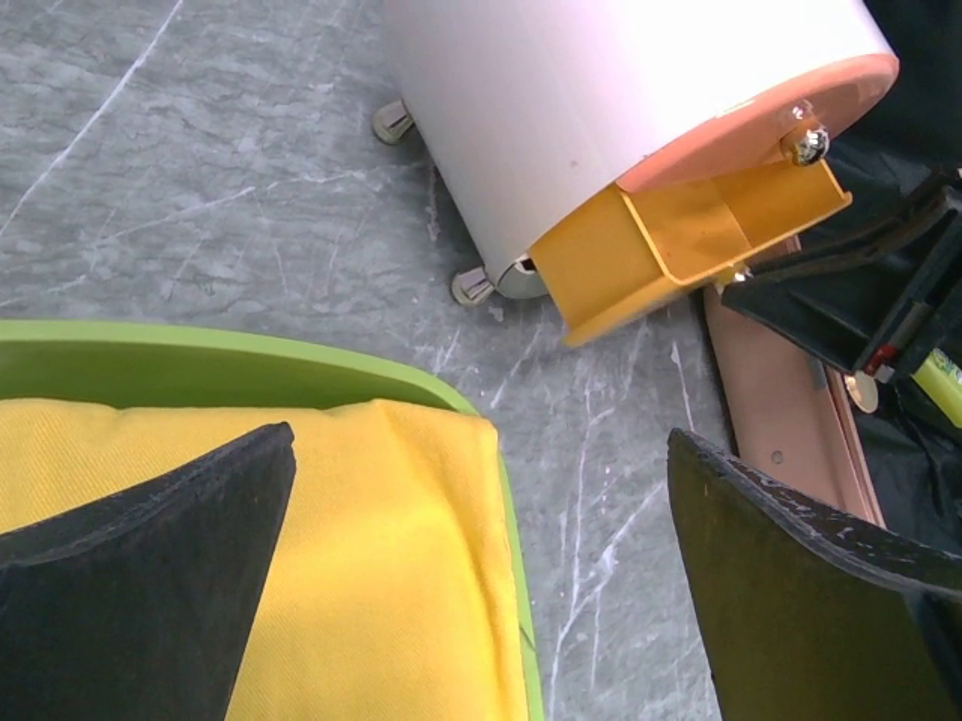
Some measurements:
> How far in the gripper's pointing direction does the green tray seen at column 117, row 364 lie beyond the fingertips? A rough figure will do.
roughly 0.07 metres
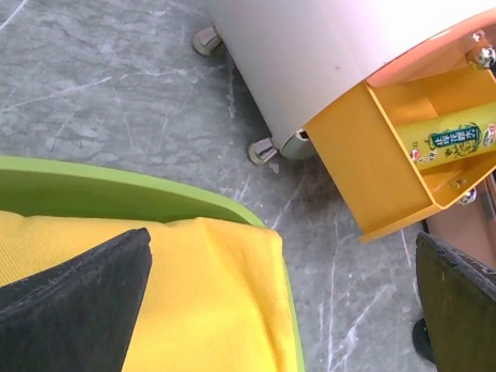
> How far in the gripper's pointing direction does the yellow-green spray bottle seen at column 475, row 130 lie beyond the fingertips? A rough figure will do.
roughly 0.22 metres
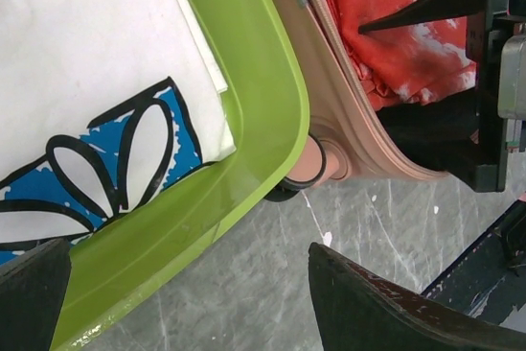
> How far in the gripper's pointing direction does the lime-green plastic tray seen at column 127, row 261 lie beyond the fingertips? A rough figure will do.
roughly 0.07 metres
